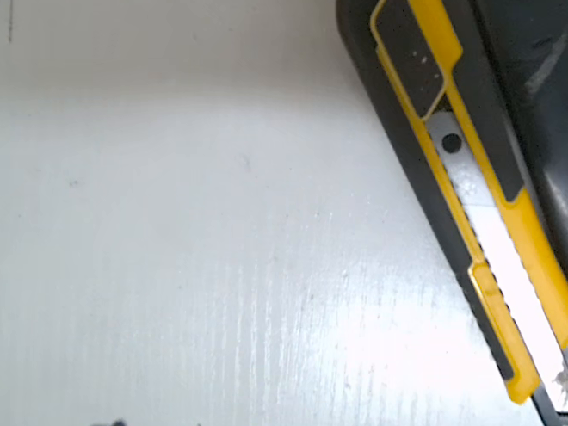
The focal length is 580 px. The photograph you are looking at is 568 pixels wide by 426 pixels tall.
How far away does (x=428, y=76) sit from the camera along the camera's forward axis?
147 millimetres

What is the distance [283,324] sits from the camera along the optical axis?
0.192 metres

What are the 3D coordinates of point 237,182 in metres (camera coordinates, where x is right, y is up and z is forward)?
(-0.013, 0.010, 0.182)

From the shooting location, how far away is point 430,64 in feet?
0.478

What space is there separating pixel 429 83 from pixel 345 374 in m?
0.094

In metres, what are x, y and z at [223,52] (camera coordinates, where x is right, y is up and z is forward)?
(-0.017, 0.045, 0.173)

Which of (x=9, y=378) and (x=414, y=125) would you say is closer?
(x=414, y=125)

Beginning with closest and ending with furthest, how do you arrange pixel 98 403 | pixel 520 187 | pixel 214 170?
pixel 520 187
pixel 214 170
pixel 98 403

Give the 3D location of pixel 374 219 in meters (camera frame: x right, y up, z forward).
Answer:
(0.029, -0.001, 0.179)

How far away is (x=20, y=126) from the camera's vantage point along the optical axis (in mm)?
188

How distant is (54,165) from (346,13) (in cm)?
9.8

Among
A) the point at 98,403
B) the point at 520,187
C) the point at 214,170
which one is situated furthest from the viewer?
the point at 98,403

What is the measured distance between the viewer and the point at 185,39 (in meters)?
0.173

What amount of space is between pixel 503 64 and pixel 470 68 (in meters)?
0.011

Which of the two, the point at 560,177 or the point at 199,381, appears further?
the point at 199,381

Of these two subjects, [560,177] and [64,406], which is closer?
[560,177]

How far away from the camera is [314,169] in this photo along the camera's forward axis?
17.8cm

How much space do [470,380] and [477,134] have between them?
0.080 meters

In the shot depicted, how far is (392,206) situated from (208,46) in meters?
0.071

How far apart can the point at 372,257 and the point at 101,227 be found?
0.083m

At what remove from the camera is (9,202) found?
0.194 meters

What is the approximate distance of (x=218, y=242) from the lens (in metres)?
0.188

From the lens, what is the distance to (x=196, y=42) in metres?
0.173
